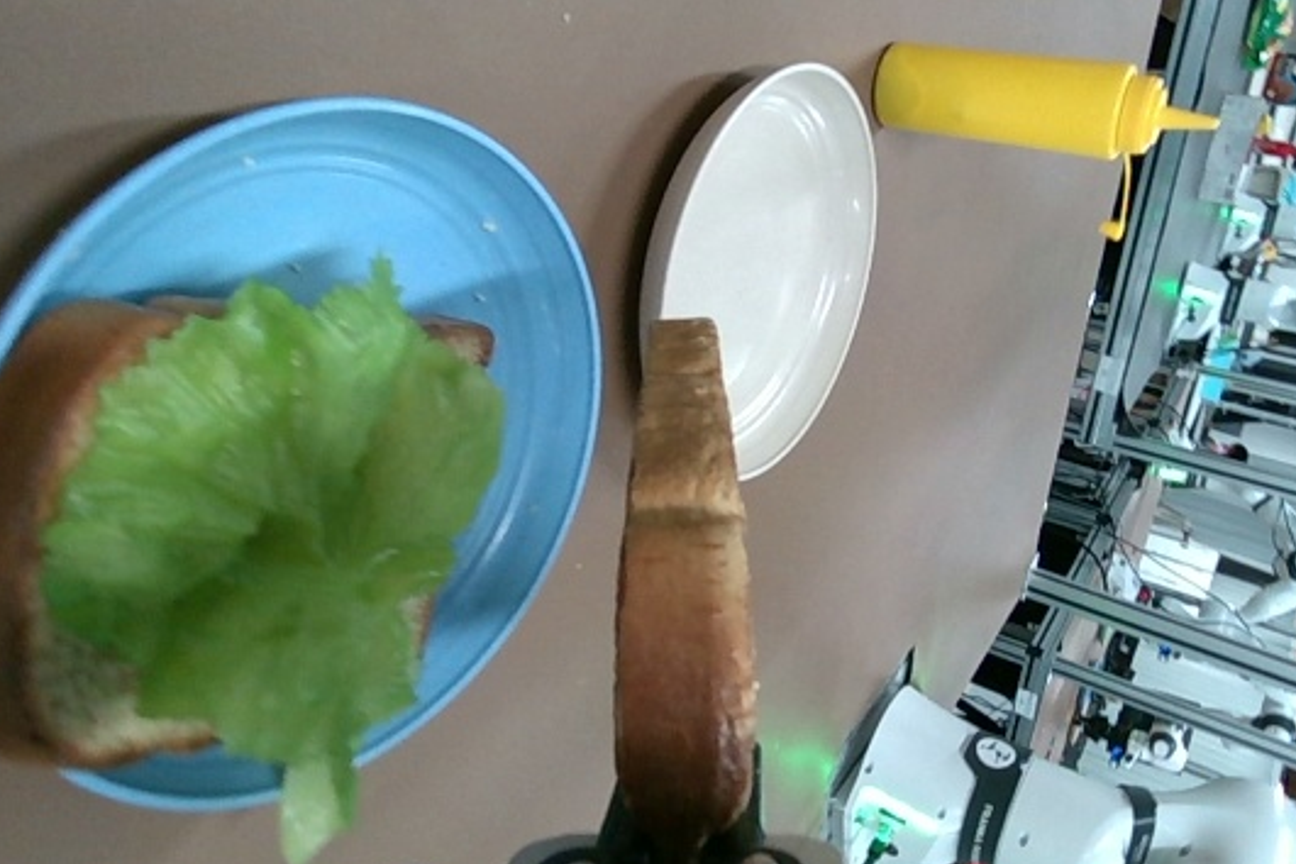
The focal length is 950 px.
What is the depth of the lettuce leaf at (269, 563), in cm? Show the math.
Real span ≈ 11.1 cm
Edge pixels: (140, 686), (477, 367)
Span in the image = √((477 - 140)² + (686 - 367)²) = 464 px
Distance from the camera = focal length × real span / span in the image = 950 × 11.1 / 464 = 22.7 cm
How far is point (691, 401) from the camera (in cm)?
16.5
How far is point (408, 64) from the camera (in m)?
0.276
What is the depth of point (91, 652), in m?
0.199
